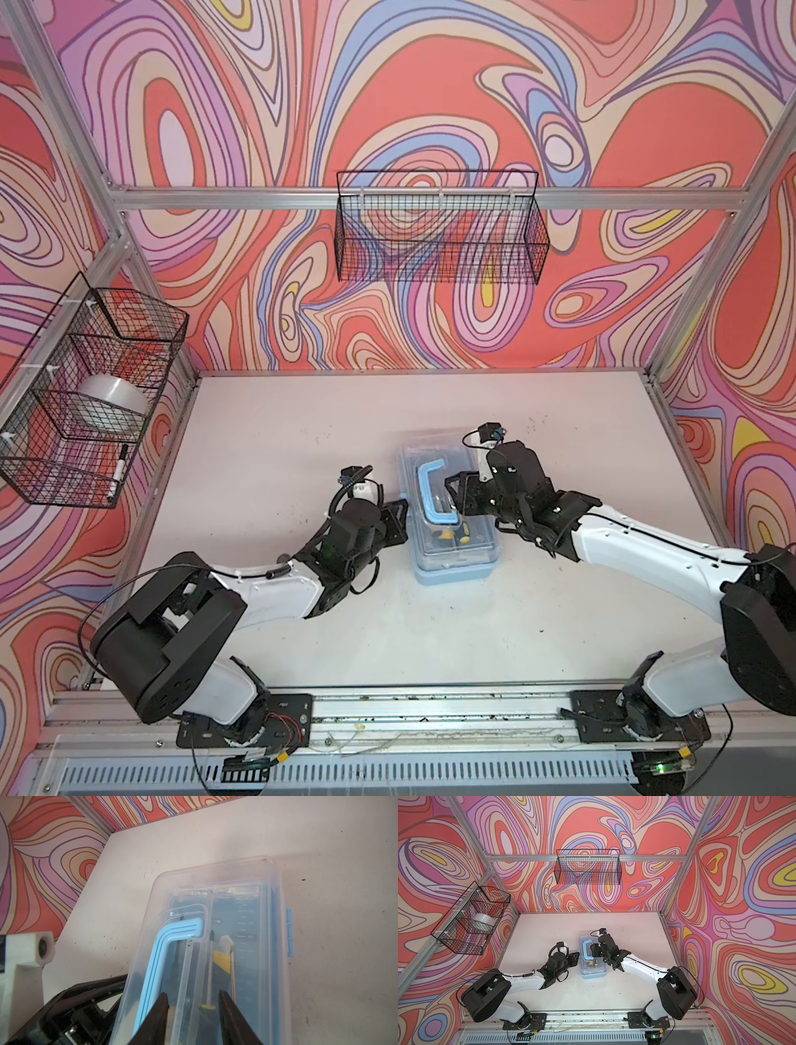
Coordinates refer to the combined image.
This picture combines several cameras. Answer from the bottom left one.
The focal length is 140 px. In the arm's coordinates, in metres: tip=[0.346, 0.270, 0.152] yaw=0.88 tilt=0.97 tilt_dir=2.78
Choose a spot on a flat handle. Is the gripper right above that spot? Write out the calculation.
Flat handle: pixel (164, 951)
Where the gripper would land: (228, 993)
Error right in the picture ≈ -0.037 m
Error up in the picture ≈ 0.038 m
Picture right, in the arm's axes = (cos(yaw), sin(yaw)) = (cos(0.88), sin(0.88)) = (0.637, 0.771)
Picture up, in the arm's axes = (-sin(yaw), cos(yaw)) = (-0.771, 0.637)
Move = error right * picture right + error up * picture up = -0.037 * (0.637, 0.771) + 0.038 * (-0.771, 0.637) = (-0.053, -0.004) m
New position = tip + move = (0.346, 0.270) + (-0.053, -0.004) = (0.293, 0.266) m
Distance to move = sqrt((-0.053)^2 + (-0.004)^2) = 0.053 m
Lined up (within 0.02 m)? 0.053 >= 0.02, so no
